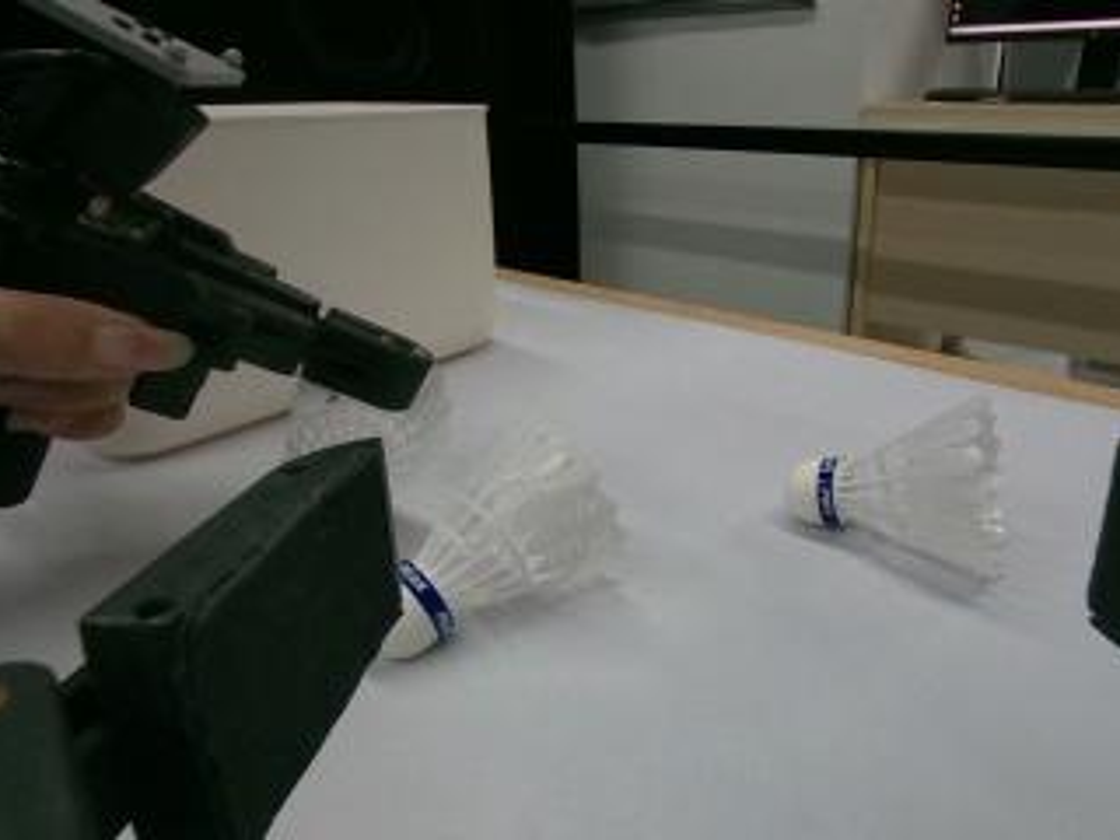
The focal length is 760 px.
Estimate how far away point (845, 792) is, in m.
0.182
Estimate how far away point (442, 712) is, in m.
0.207
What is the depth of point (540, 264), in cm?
164.4
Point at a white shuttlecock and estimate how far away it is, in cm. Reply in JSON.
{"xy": [915, 491], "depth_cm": 25.4}
